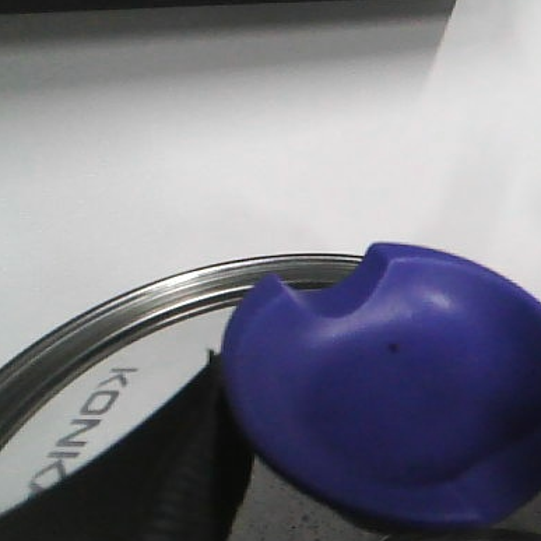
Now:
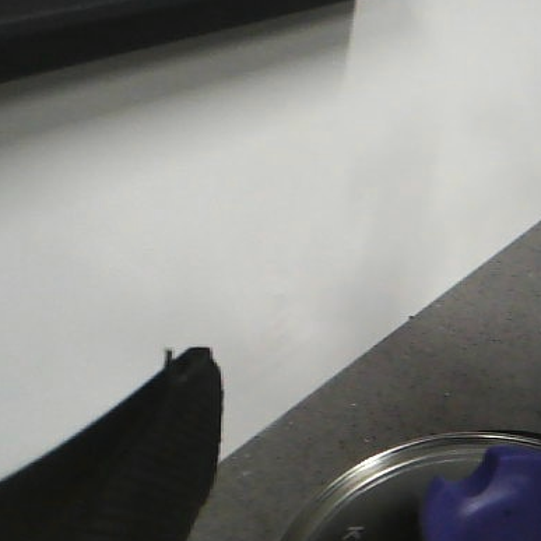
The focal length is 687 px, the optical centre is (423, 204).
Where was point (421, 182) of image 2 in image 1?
[487, 208]
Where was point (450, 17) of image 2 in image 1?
out of view
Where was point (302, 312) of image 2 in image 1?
hidden
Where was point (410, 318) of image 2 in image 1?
hidden
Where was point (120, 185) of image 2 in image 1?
[170, 152]
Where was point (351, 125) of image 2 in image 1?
[426, 133]
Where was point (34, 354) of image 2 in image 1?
[42, 318]
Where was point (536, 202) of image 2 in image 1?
out of view
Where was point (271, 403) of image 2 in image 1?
hidden
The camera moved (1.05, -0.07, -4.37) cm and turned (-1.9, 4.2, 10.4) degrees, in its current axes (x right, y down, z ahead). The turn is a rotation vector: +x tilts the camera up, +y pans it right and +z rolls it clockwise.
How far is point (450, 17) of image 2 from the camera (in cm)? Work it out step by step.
Match in image 1: out of view, so can't triangulate
Depth by eye ~ 54.1 cm
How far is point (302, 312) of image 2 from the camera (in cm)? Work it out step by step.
Match in image 1: hidden, so can't triangulate
Depth by eye ~ 50.0 cm
